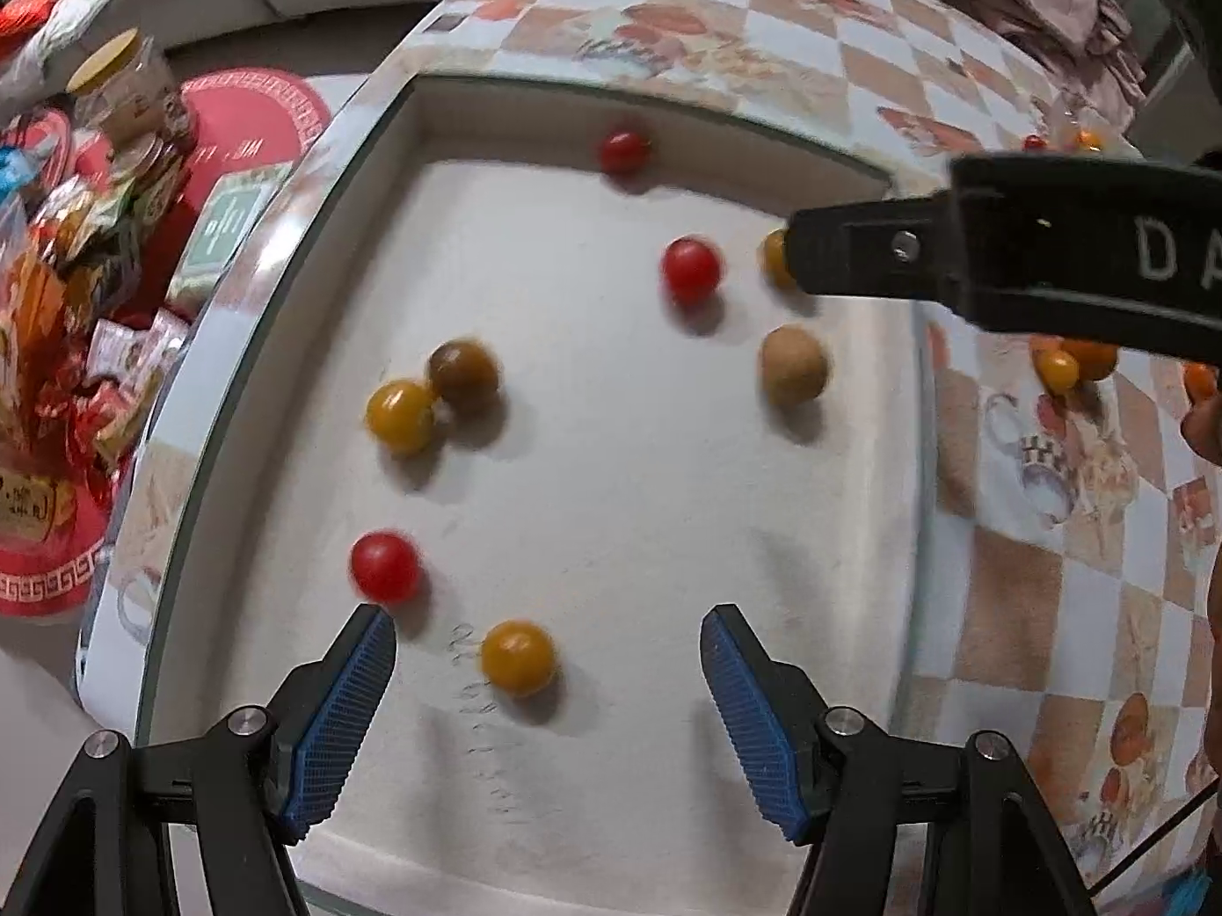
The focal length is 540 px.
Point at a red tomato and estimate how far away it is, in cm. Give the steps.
Pixel: (386, 566)
Edge pixels: (373, 530), (398, 606)
Span in the image = √((398 - 373)² + (606 - 530)²) = 80 px
True span ≈ 2.2 cm
Depth = focal length · true span / span in the image = 540 · 2.2 / 80 = 14.8 cm
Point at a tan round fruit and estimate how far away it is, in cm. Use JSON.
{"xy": [793, 366], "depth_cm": 15.5}
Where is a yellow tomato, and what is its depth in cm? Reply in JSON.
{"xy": [517, 657], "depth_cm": 13.3}
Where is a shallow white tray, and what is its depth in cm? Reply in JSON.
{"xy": [631, 111], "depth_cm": 18.4}
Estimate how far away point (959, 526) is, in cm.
16.6
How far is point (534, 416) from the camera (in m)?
0.172
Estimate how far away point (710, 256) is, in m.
0.167
